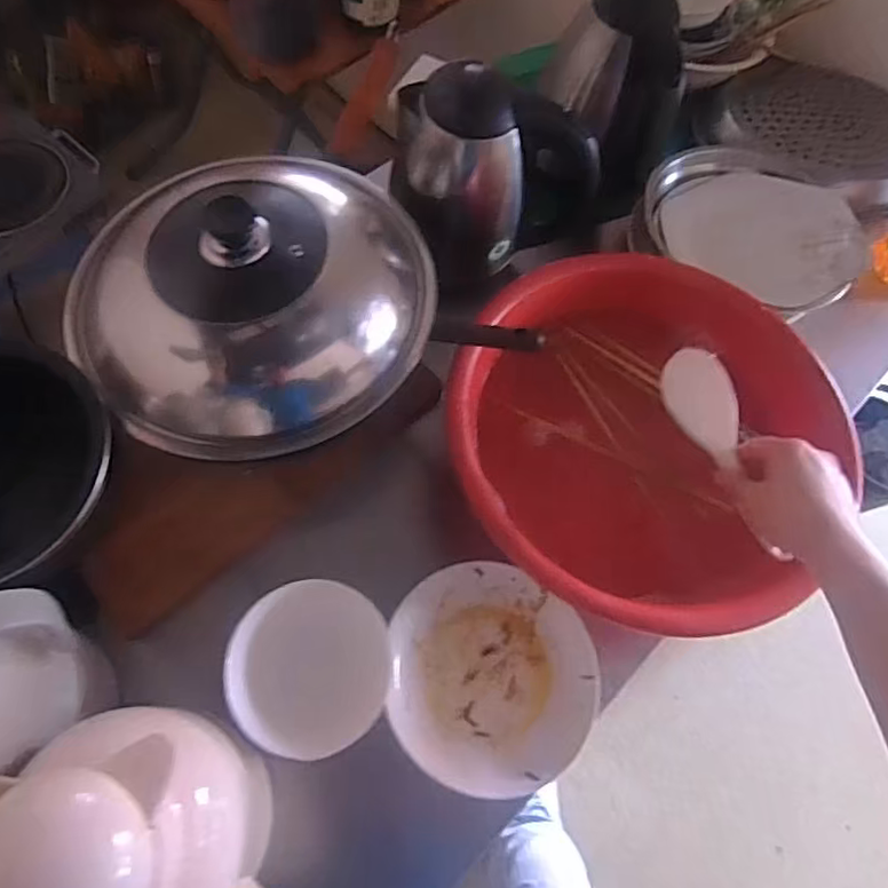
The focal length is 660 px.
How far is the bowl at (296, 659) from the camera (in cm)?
48.7
